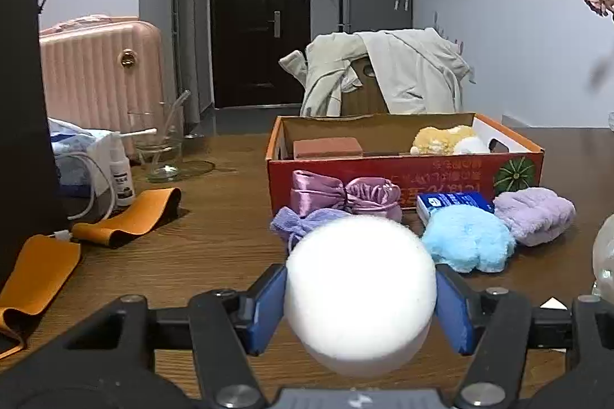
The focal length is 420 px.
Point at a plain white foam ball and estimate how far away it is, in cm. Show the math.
Pixel: (357, 296)
Edge pixels: (286, 293), (436, 299)
Apparent size = √((436 − 286)² + (299 − 293)²) = 150 px
True size ≈ 4.9 cm
Depth = focal length × true size ÷ apparent size = 420 × 4.9 ÷ 150 = 13.7 cm
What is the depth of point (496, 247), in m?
0.359
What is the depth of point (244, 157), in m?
0.677
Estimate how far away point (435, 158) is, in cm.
45.6
